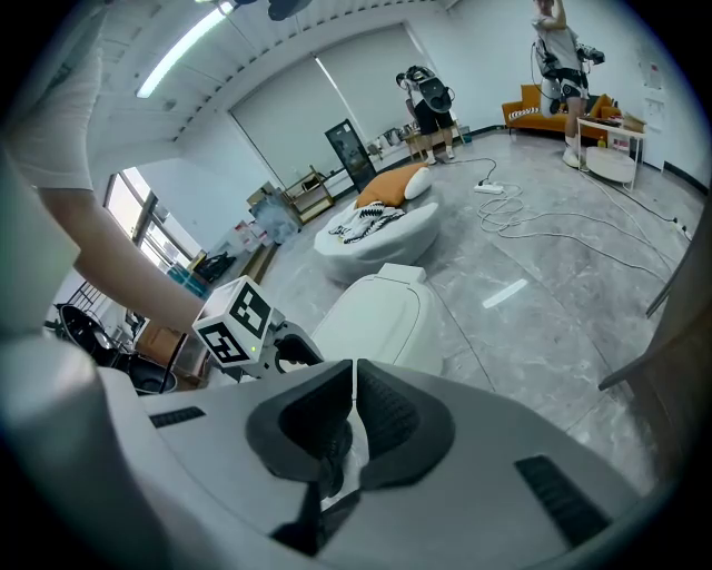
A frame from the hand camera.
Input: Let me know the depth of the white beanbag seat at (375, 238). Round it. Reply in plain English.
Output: The white beanbag seat at (375, 238) lies at roughly 0.8 m from the camera.
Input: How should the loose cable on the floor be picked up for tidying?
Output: Gently, coiling it without tugging.
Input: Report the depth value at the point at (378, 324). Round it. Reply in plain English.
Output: The point at (378, 324) appears at a camera distance of 0.3 m.
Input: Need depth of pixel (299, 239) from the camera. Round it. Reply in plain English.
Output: The picture puts pixel (299, 239) at a depth of 2.4 m.
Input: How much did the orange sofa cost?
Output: The photo doesn't show what the sofa cost, so I can't tell.
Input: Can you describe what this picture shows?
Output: A fisheye view past a dark gripper shows a bright room with a shiny grey floor, a white toilet, a soft white seat with a cushion on it, an orange sofa, and people standing in the background.
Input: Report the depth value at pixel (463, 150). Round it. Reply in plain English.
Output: The estimated depth of pixel (463, 150) from the camera is 1.9 m.
